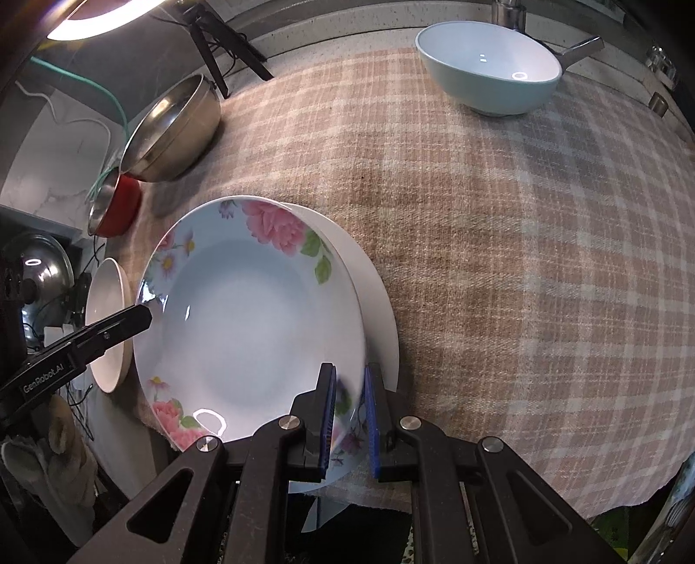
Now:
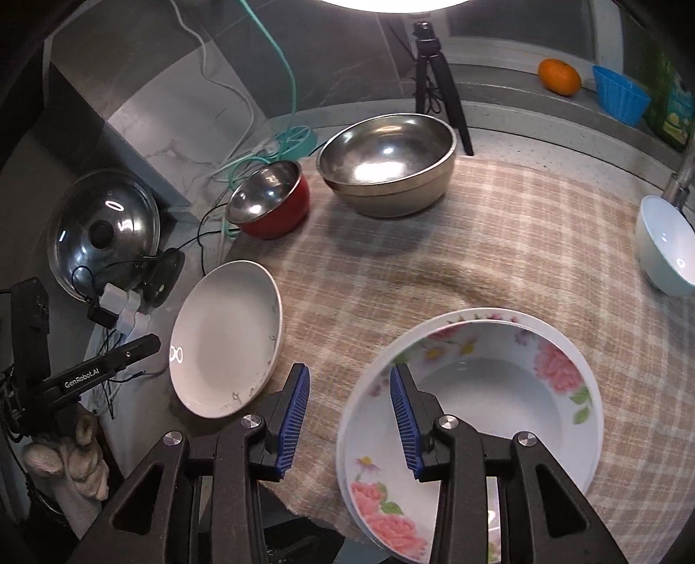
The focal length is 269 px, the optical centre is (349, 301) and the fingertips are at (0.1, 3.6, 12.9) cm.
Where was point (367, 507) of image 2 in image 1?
[170, 424]
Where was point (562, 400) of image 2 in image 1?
[296, 259]
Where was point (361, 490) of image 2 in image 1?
[161, 409]
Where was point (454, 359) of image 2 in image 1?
[185, 261]
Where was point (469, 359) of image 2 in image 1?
[196, 254]
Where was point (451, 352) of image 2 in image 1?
[179, 256]
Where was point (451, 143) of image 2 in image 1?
[195, 89]
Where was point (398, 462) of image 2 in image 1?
[183, 375]
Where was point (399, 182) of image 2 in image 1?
[157, 144]
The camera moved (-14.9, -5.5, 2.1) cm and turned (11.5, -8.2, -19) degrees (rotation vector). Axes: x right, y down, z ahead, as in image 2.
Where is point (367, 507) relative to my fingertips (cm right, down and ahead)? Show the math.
Match in image 1: (170, 424)
Lens distortion: too large to triangulate
Depth by eye ≈ 14.1 cm
Right of the camera ≈ 1.3 cm
Down from the camera ≈ 13.8 cm
From the fingertips = (right, down, depth) - fingertips = (1.3, 13.8, 14.1) - (0.1, 3.6, 12.9) = (1.2, 10.2, 1.2) cm
Between the fingers? no
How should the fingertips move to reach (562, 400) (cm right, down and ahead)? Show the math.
Match in image 1: (296, 259)
Lens distortion: too large to triangulate
Depth by eye ≈ 13.1 cm
Right of the camera ≈ 14.6 cm
Down from the camera ≈ 6.8 cm
From the fingertips = (right, down, depth) - fingertips = (14.6, 6.8, 13.1) - (0.1, 3.6, 12.9) = (14.5, 3.2, 0.2) cm
Between the fingers? no
